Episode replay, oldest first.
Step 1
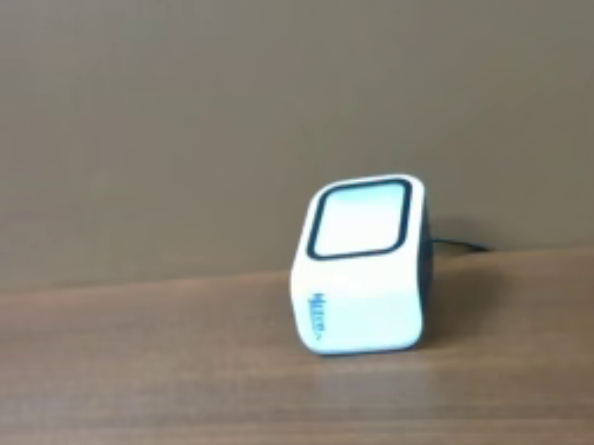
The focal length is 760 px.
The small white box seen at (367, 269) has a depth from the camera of 49.9 cm.
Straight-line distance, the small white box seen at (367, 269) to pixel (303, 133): 17.7 cm.
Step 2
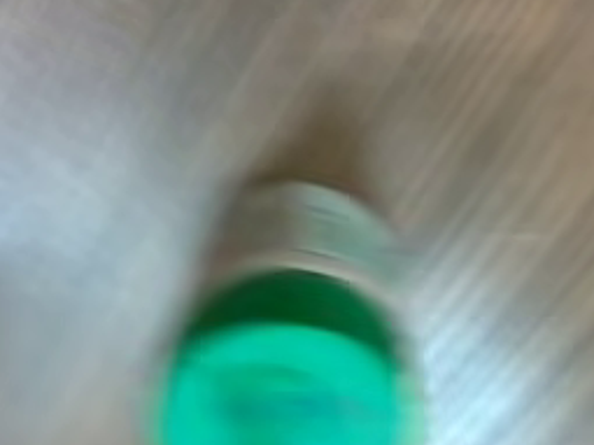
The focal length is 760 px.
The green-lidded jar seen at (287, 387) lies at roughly 16.3 cm from the camera.
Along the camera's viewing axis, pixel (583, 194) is 24.9 cm out.
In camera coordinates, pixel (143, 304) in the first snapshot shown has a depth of 70.0 cm.
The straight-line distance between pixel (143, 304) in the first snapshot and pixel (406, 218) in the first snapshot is 28.4 cm.
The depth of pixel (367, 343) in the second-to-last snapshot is 50.8 cm.
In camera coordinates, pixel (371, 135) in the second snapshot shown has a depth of 24.2 cm.
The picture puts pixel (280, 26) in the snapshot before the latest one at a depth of 61.0 cm.
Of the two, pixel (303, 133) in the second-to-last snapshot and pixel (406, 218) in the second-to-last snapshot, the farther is pixel (303, 133) in the second-to-last snapshot.
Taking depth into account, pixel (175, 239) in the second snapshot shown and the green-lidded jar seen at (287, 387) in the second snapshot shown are 10.8 cm apart.
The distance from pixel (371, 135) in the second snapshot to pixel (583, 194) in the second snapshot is 7.6 cm.
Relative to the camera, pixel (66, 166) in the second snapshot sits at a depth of 25.0 cm.
